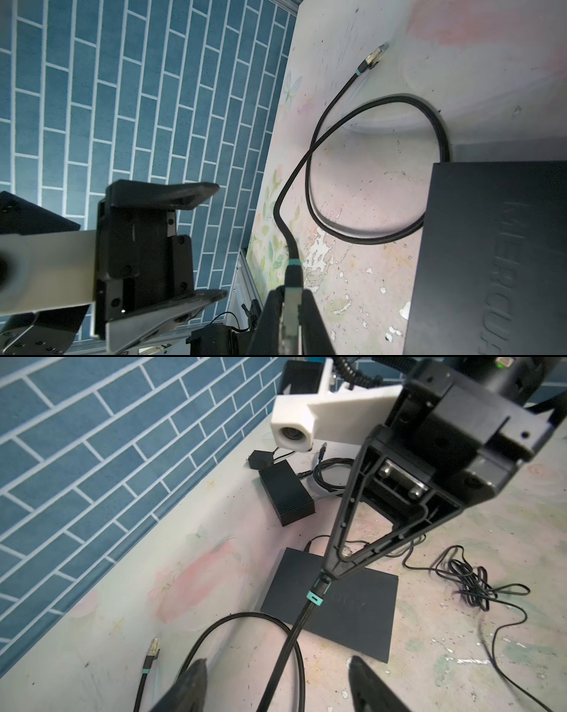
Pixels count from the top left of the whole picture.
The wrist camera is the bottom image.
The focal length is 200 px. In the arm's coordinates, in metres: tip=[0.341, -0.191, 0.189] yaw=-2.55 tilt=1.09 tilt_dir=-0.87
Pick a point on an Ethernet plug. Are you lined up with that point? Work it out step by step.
Ethernet plug: pixel (318, 590)
Going straight down, the gripper lands at: (304, 687)
Offset right in the picture ≈ 0.026 m
Offset up in the picture ≈ 0.041 m
Picture right, in the arm's axes = (cos(yaw), sin(yaw)) = (cos(-2.55), sin(-2.55)) = (-0.830, -0.558)
Picture up, in the arm's axes = (-sin(yaw), cos(yaw)) = (0.558, -0.830)
Move = offset right × picture right + offset up × picture up = 0.026 × (-0.830, -0.558) + 0.041 × (0.558, -0.830) = (0.001, -0.049) m
New position = tip + move = (0.341, -0.191) + (0.001, -0.049) = (0.342, -0.240) m
Length of the move = √(0.001² + (-0.049)²) = 0.049 m
Lined up (within 0.02 m)? 0.049 ≥ 0.02, so no
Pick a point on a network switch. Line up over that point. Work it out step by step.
Network switch: pixel (352, 626)
Going straight down, the gripper lands at: (304, 687)
Offset right in the picture ≈ 0.066 m
Offset up in the picture ≈ 0.054 m
Picture right, in the arm's axes = (cos(yaw), sin(yaw)) = (cos(-2.55), sin(-2.55)) = (-0.830, -0.558)
Picture up, in the arm's axes = (-sin(yaw), cos(yaw)) = (0.558, -0.830)
Move = offset right × picture right + offset up × picture up = 0.066 × (-0.830, -0.558) + 0.054 × (0.558, -0.830) = (-0.025, -0.082) m
New position = tip + move = (0.341, -0.191) + (-0.025, -0.082) = (0.316, -0.273) m
Length of the move = √((-0.025)² + (-0.082)²) = 0.086 m
Lined up already (within 0.02 m)? 0.086 ≥ 0.02, so no
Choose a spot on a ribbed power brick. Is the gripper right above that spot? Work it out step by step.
Ribbed power brick: pixel (286, 492)
Going straight down, the gripper lands at: (304, 687)
Offset right in the picture ≈ -0.005 m
Offset up in the picture ≈ 0.292 m
Picture right, in the arm's axes = (cos(yaw), sin(yaw)) = (cos(-2.55), sin(-2.55)) = (-0.830, -0.558)
Picture up, in the arm's axes = (-sin(yaw), cos(yaw)) = (0.558, -0.830)
Move = offset right × picture right + offset up × picture up = -0.005 × (-0.830, -0.558) + 0.292 × (0.558, -0.830) = (0.167, -0.240) m
New position = tip + move = (0.341, -0.191) + (0.167, -0.240) = (0.508, -0.431) m
Length of the move = √(0.167² + (-0.240)²) = 0.292 m
Lined up (within 0.02 m)? 0.292 ≥ 0.02, so no
